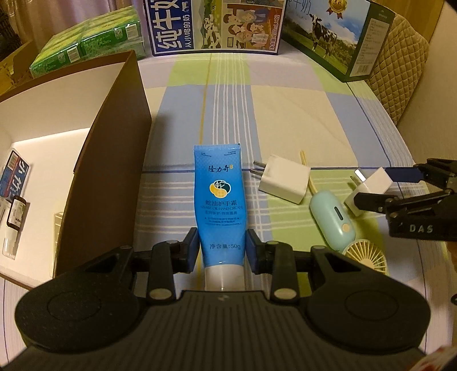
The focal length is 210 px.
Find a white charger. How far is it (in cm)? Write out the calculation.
Pixel: (284, 178)
Opposite edges: (273, 195), (285, 158)
Span in pixels = √((285 - 273)² + (195 - 158)²) = 39 px
True span ≈ 4.4 cm
Depth = focal length · true span / span in pixels = 210 · 4.4 / 39 = 23.7 cm
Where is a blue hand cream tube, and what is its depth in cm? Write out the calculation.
Pixel: (219, 202)
Opposite edges: (196, 220), (246, 215)
Span in pixels = √((246 - 196)² + (220 - 215)²) = 50 px
True span ≈ 3.8 cm
Depth = focal length · true span / span in pixels = 210 · 3.8 / 50 = 16.0 cm
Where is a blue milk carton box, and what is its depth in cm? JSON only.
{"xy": [180, 26], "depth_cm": 34.3}
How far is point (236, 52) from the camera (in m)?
0.408
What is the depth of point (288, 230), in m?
0.217
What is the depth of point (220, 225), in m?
0.155
